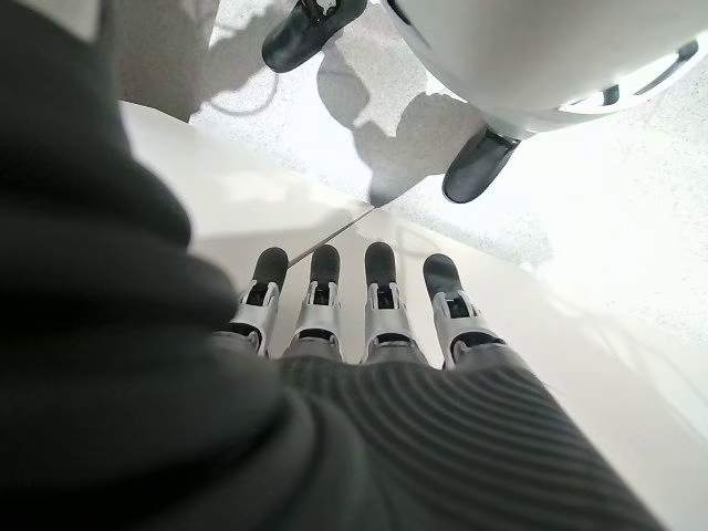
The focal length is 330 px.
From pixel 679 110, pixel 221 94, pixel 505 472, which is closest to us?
pixel 505 472

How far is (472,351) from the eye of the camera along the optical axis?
8.1 centimetres

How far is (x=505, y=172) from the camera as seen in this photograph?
50.5 centimetres

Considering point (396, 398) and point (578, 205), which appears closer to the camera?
point (396, 398)

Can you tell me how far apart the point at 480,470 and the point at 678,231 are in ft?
2.075

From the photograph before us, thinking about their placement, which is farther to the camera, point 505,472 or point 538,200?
point 538,200

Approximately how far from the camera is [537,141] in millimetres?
484

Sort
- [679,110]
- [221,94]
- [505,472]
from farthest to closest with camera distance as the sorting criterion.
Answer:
[221,94]
[679,110]
[505,472]

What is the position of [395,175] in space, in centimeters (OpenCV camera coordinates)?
(11.6, -15.2, 54.5)

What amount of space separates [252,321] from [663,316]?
2.153 ft

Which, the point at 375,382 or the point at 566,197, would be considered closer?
the point at 375,382

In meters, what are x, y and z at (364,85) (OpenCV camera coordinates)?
(0.063, -0.292, 0.530)

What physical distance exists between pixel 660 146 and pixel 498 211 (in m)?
0.220

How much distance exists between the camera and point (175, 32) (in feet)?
1.940

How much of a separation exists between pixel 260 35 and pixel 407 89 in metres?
0.265

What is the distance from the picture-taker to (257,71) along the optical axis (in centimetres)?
56.8

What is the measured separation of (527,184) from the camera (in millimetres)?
499

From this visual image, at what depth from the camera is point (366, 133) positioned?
0.544m

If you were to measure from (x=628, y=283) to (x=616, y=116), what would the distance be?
0.242 meters

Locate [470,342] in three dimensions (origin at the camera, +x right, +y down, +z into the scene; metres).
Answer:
(0.037, 0.019, 0.085)

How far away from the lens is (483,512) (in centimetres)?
4.7

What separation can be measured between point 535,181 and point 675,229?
199mm

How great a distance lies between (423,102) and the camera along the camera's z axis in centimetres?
51.3
